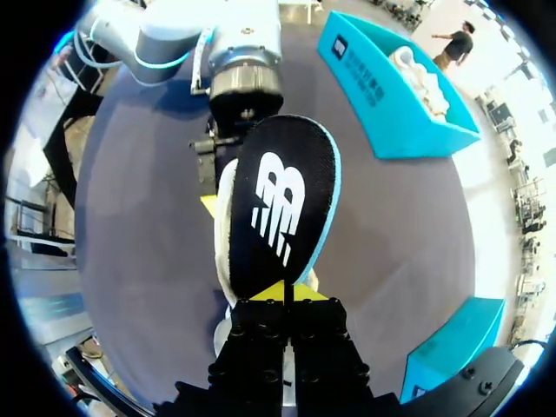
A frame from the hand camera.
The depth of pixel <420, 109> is 171 mm.
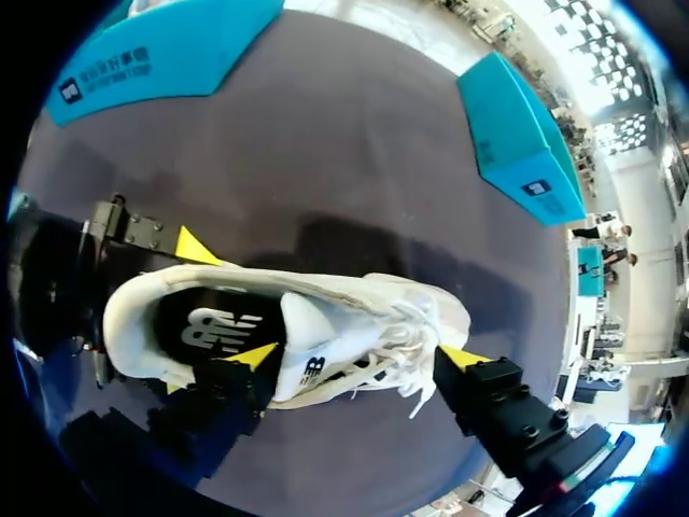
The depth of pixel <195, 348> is 117 mm.
